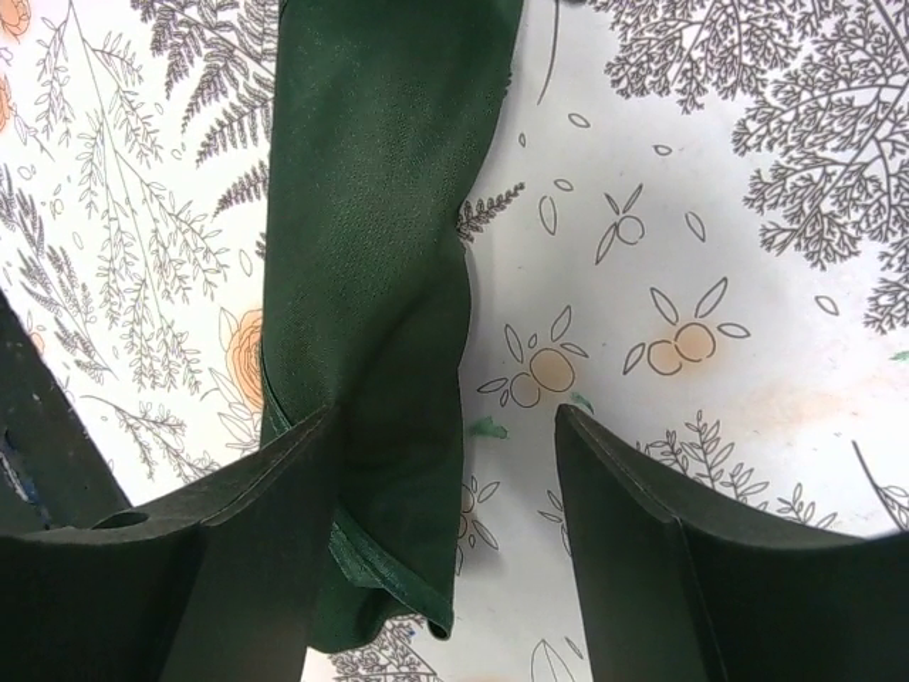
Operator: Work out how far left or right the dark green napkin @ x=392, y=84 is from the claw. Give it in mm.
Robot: 14 mm to the left.
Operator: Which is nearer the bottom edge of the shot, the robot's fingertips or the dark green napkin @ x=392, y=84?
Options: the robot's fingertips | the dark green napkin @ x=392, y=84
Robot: the robot's fingertips
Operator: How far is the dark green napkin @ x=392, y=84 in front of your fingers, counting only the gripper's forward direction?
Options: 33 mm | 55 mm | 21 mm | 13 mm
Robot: 55 mm
